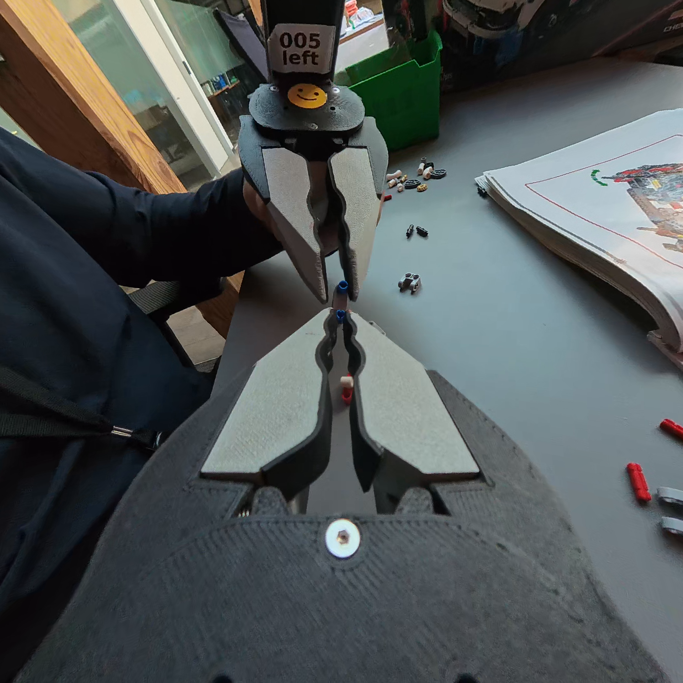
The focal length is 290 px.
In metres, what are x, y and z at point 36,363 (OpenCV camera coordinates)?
(-0.228, 0.016, 0.214)

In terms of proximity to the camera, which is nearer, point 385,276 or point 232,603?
point 232,603

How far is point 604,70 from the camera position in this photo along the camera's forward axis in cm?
41.2

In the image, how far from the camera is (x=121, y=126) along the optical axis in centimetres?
73.4

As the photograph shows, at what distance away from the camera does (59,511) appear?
0.198 meters

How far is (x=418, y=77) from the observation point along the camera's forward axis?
0.395m

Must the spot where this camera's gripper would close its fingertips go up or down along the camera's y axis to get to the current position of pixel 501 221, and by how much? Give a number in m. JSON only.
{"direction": "up", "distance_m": 0.103}

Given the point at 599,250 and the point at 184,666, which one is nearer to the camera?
the point at 184,666

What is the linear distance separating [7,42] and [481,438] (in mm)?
1055

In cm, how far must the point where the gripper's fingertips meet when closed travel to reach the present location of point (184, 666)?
13.0

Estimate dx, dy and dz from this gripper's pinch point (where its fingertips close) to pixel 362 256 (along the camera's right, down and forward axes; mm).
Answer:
(12, -33, 5)

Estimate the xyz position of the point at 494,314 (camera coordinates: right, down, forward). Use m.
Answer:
(0.114, -0.020, 0.214)

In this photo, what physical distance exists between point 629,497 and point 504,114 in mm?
524

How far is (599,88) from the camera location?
15.07 inches

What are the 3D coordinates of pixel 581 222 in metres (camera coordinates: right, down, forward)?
(0.184, -0.091, 0.219)

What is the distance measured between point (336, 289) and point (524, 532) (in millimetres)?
122

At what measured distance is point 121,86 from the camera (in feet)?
10.765

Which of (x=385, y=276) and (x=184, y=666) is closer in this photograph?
(x=184, y=666)

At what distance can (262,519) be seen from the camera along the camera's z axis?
5.2cm

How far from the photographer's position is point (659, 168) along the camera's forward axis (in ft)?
0.791

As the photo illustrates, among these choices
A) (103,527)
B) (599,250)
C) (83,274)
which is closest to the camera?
(599,250)

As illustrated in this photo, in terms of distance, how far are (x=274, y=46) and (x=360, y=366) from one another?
20.4cm

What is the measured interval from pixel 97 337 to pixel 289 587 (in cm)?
29.8

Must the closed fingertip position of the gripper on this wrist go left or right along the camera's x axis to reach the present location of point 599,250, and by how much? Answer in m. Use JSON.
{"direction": "right", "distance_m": 0.169}

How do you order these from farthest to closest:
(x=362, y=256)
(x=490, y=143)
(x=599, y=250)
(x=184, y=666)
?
(x=490, y=143) > (x=599, y=250) > (x=362, y=256) > (x=184, y=666)

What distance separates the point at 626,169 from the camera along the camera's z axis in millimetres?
255

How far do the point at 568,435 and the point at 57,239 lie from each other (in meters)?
0.423
